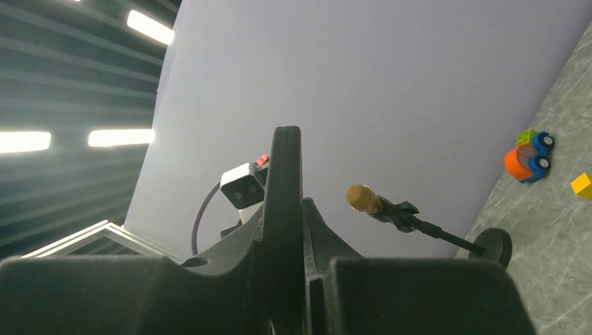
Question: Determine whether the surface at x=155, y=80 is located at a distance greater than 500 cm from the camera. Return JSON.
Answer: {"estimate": false}

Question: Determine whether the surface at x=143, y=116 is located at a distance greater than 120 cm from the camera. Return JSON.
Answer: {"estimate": true}

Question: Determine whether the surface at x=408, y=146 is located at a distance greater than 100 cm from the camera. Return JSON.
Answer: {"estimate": false}

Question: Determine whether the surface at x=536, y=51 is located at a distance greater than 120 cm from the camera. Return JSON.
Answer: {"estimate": false}

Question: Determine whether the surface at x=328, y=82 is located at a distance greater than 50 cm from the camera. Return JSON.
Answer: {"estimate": true}

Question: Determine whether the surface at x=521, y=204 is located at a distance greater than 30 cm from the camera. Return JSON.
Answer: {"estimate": true}

